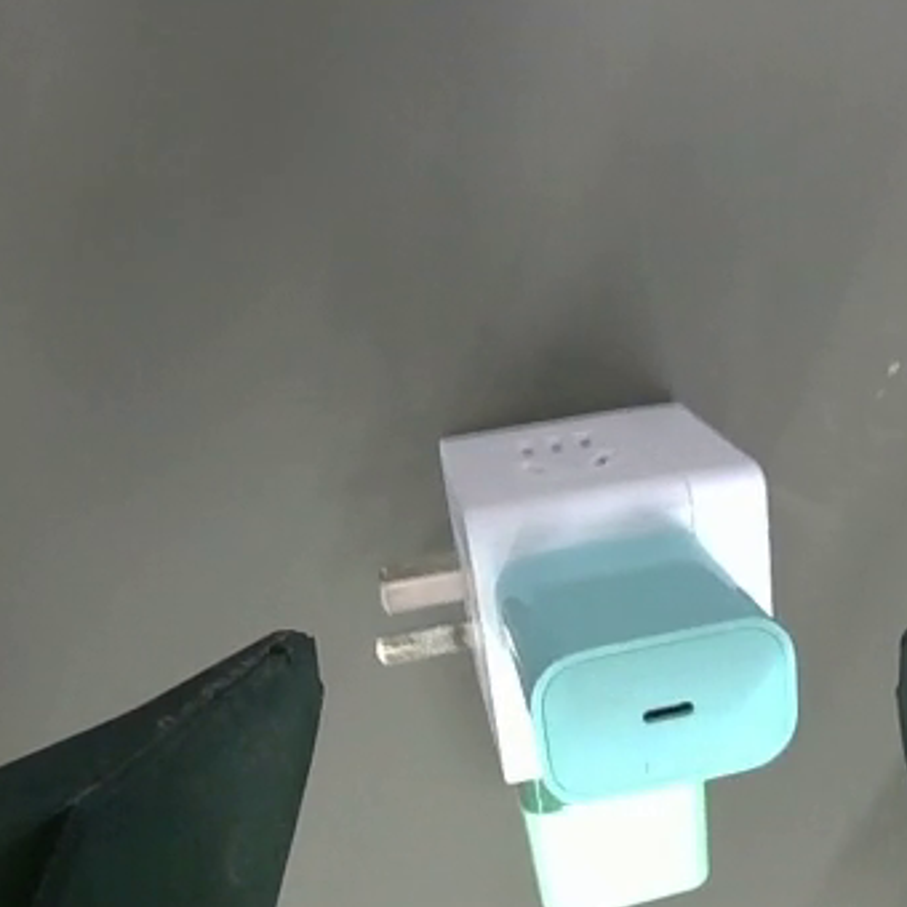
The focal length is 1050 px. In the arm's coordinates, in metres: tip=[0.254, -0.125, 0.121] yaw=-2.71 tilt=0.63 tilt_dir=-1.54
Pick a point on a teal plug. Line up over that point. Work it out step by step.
Teal plug: at (657, 676)
Spot straight below the gripper: (583, 619)
Error right in the picture ≈ 0.010 m
Error up in the picture ≈ -0.007 m
Picture right, in the arm's axes = (cos(yaw), sin(yaw)) = (cos(-2.71), sin(-2.71)) = (-0.908, -0.418)
Picture up, in the arm's axes = (-sin(yaw), cos(yaw)) = (0.418, -0.908)
Move = error right × picture right + error up × picture up = 0.010 × (-0.908, -0.418) + (-0.007) × (0.418, -0.908) = (-0.012, 0.002) m
New position = tip + move = (0.254, -0.125) + (-0.012, 0.002) = (0.242, -0.123) m
Length of the move = √((-0.012)² + 0.002²) = 0.012 m
Lined up before the move (within 0.02 m)? 0.012 < 0.02, so yes
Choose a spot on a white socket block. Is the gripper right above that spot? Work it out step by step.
White socket block: at (558, 484)
Spot straight below the gripper: (583, 619)
Error right in the picture ≈ 0.006 m (measured in the arm's xy plane; from this camera angle, the point appears left of the landing spot)
Error up in the picture ≈ 0.010 m
Picture right, in the arm's axes = (cos(yaw), sin(yaw)) = (cos(-2.71), sin(-2.71)) = (-0.908, -0.418)
Picture up, in the arm's axes = (-sin(yaw), cos(yaw)) = (0.418, -0.908)
Move = error right × picture right + error up × picture up = 0.006 × (-0.908, -0.418) + 0.010 × (0.418, -0.908) = (-0.001, -0.012) m
New position = tip + move = (0.254, -0.125) + (-0.001, -0.012) = (0.253, -0.137) m
Length of the move = √((-0.001)² + (-0.012)²) = 0.012 m
Lined up (within 0.02 m)? 0.012 < 0.02, so yes
